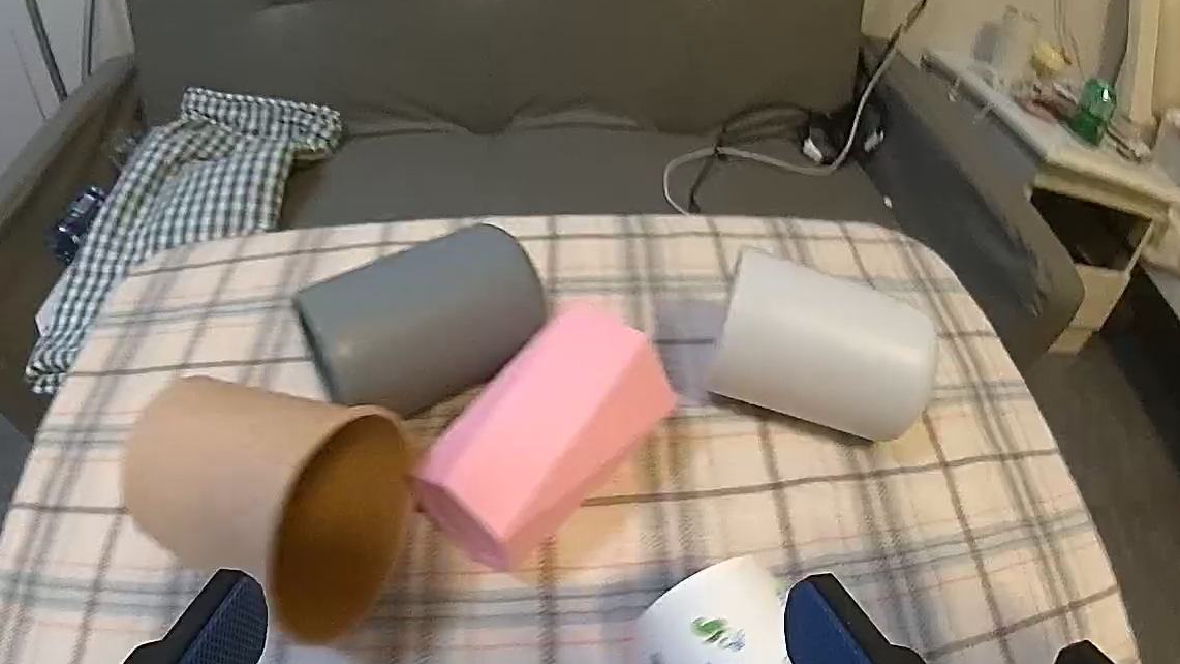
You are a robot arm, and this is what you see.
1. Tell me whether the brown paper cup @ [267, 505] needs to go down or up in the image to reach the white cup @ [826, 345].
up
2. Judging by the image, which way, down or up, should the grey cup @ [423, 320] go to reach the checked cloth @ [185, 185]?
up
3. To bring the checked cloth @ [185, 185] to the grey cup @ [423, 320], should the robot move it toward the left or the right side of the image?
right
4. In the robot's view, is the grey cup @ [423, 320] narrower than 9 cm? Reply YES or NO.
YES
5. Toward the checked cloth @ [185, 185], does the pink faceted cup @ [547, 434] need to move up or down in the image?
up
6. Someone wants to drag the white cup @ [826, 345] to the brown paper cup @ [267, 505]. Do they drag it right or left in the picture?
left
